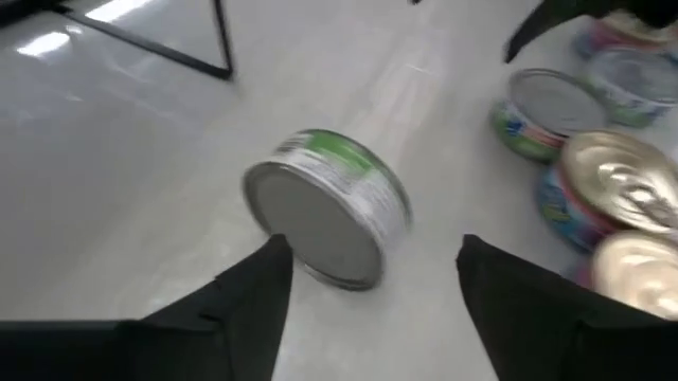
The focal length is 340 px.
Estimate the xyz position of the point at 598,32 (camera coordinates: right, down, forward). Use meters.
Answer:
(0.273, -0.173, 0.363)

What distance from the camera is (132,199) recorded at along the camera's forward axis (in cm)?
22.5

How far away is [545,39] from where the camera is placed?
16.38 inches

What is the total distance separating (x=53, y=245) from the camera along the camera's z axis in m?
0.201

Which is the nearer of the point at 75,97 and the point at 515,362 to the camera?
the point at 515,362

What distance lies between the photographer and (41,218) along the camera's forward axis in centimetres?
20.9

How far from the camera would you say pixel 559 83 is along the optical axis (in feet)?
0.990

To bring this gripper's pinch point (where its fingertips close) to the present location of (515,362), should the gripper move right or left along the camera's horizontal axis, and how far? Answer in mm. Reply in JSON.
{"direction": "right", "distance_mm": 29}

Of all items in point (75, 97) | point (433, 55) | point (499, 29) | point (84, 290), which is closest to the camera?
point (84, 290)

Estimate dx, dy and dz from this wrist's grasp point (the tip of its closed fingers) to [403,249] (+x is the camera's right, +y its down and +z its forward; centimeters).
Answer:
(3.0, 1.8, 12.0)

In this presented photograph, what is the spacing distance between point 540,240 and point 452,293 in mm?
85

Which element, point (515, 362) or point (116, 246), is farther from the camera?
point (116, 246)

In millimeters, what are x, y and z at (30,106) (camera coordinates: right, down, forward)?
(-237, -67, 258)

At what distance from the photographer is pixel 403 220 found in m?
0.164

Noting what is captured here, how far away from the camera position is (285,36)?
0.353 meters

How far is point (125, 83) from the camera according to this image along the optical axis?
28.6cm

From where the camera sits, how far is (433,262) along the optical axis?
0.741 feet

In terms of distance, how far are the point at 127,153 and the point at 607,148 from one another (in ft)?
1.128

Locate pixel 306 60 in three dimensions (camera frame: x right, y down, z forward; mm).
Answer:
(-35, -130, 334)

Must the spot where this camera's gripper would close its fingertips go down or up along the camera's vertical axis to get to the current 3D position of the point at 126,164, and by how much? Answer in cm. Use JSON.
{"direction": "up", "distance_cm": 4.0}

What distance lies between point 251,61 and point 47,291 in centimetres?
23.7

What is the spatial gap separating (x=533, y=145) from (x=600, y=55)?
6.31 inches

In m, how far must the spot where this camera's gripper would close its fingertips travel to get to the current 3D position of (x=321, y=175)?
0.049

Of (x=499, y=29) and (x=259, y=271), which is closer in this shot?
(x=259, y=271)

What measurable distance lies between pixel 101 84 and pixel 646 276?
15.94 inches

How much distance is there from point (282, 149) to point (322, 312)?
9.9 cm

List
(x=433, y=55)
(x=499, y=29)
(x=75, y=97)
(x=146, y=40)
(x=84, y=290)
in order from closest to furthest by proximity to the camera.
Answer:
(x=84, y=290) < (x=75, y=97) < (x=146, y=40) < (x=433, y=55) < (x=499, y=29)
